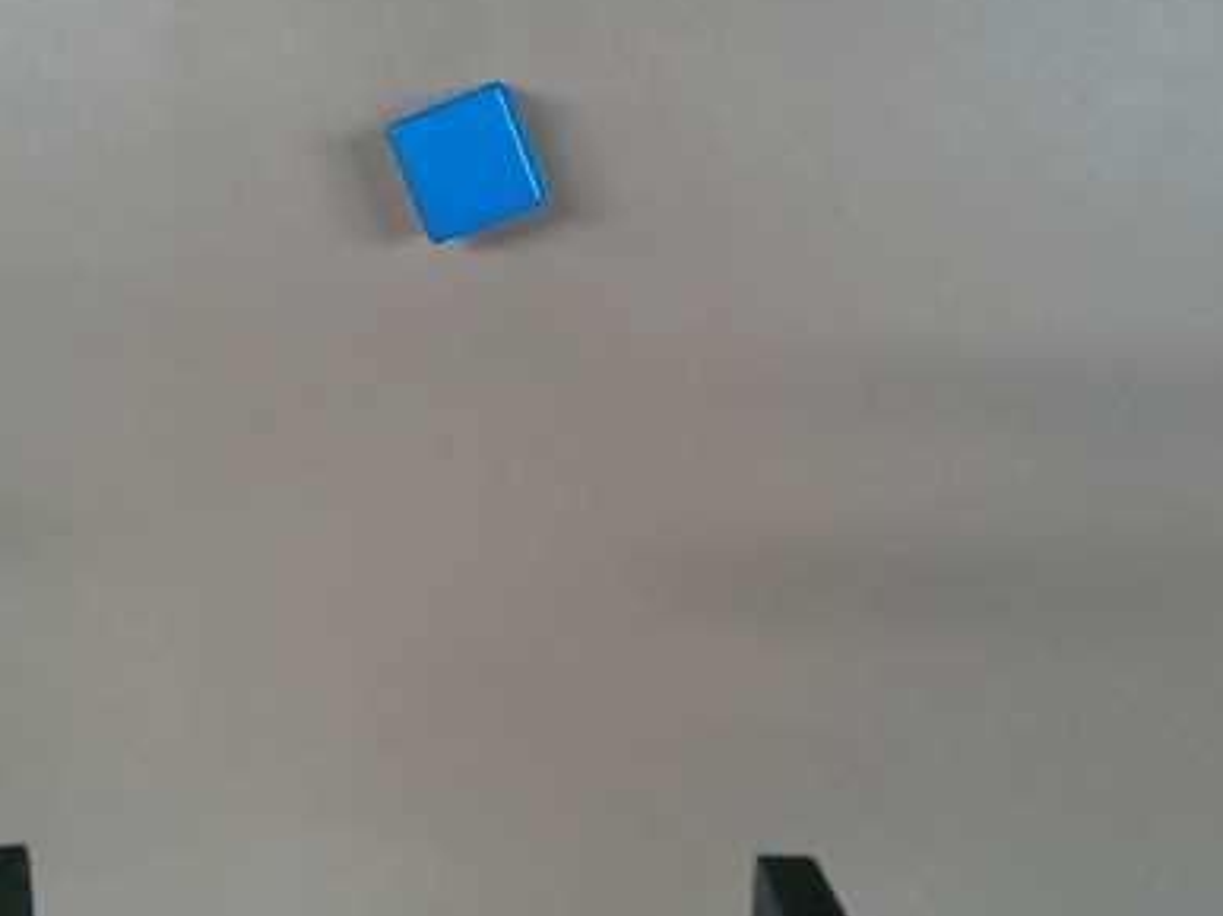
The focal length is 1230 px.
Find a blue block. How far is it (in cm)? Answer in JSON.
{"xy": [467, 163], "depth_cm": 48.0}
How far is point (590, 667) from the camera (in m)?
0.591
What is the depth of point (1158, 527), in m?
0.569
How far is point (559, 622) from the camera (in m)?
0.585
